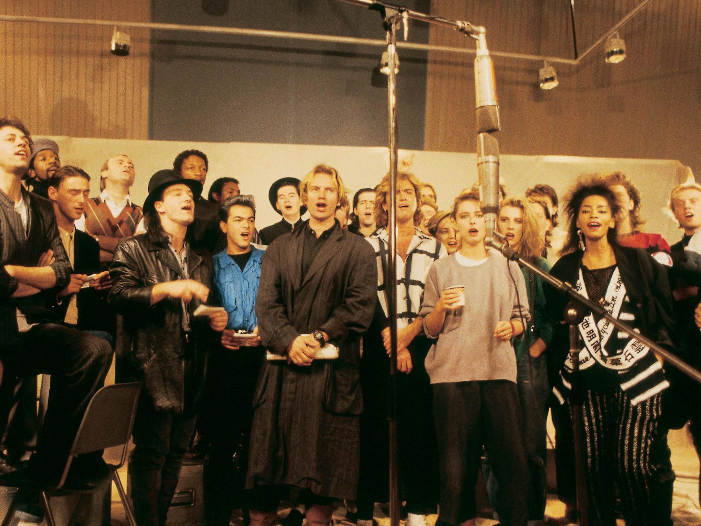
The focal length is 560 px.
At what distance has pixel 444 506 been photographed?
8.22ft

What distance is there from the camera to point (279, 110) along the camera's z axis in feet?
14.1

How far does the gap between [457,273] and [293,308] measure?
0.82 meters

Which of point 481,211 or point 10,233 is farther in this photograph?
point 481,211

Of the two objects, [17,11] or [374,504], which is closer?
[374,504]

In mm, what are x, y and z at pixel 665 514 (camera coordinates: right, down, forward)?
(1393, 1117, 2594)

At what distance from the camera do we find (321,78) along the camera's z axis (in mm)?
4370

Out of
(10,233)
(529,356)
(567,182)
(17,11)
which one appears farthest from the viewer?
(567,182)

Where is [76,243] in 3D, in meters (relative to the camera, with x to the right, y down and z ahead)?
(-1.54, -0.11, 3.04)

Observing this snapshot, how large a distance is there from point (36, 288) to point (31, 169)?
1.63 meters

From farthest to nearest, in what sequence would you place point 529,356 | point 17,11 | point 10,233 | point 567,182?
point 567,182, point 17,11, point 529,356, point 10,233

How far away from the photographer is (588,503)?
263 cm

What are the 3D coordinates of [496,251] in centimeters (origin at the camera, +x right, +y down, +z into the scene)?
(74, -6, 292)

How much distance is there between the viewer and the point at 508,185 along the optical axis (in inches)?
184

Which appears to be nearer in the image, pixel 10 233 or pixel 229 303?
pixel 10 233

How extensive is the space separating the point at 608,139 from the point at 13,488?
4776 millimetres

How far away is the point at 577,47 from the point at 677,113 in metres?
0.95

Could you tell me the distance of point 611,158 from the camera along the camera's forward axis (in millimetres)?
4789

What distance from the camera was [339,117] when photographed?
4.39 meters

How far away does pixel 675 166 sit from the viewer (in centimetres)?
472

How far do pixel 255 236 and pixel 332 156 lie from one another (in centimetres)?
116

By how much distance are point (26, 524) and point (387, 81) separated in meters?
3.69

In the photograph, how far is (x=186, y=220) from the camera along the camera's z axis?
2.75m
